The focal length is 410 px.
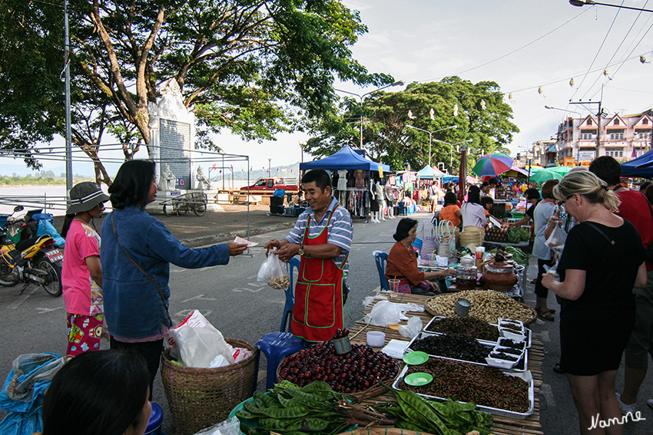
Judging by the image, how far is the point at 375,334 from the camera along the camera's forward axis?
119 inches

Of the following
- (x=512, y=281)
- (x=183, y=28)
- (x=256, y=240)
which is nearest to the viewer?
(x=512, y=281)

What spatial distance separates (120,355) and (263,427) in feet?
3.03

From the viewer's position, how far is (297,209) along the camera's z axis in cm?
1905

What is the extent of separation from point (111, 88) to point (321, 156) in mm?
25007

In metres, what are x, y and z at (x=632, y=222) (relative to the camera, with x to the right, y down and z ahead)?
(2.60, 0.04, 3.50)

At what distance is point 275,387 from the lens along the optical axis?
2.27 m

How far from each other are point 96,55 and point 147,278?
1951cm

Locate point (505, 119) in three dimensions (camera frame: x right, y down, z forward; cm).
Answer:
(2319, -1276, 5344)

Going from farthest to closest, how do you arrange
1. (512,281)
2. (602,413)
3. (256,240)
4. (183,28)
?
(183,28), (256,240), (512,281), (602,413)

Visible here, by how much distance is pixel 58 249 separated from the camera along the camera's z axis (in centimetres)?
665

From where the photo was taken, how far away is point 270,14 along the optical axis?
47.5 feet

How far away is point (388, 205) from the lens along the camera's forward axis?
21.9m

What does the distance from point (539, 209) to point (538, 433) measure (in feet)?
15.5

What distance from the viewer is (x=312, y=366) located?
2494 mm

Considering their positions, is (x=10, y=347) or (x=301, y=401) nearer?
(x=301, y=401)

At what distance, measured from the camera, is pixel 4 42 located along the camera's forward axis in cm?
1144

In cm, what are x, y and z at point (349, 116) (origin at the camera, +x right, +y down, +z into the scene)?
(178, -795, 3228)

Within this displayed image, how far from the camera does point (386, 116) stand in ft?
131

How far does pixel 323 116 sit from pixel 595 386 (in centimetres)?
1646

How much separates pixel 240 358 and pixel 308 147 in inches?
1574

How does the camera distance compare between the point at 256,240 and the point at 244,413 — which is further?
the point at 256,240

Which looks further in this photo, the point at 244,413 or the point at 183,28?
the point at 183,28
